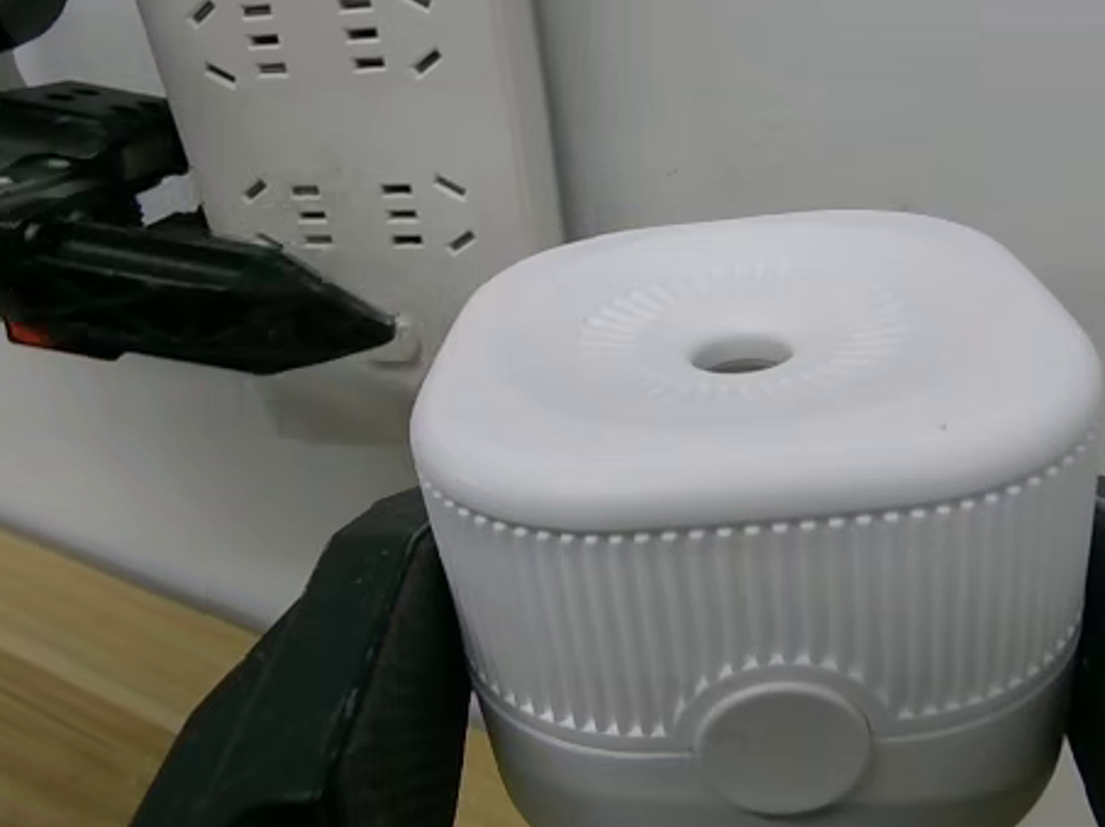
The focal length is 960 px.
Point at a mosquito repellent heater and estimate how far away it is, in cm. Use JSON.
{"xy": [762, 547], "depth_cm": 6.5}
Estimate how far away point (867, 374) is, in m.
0.074
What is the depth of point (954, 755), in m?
0.073
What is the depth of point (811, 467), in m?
0.064
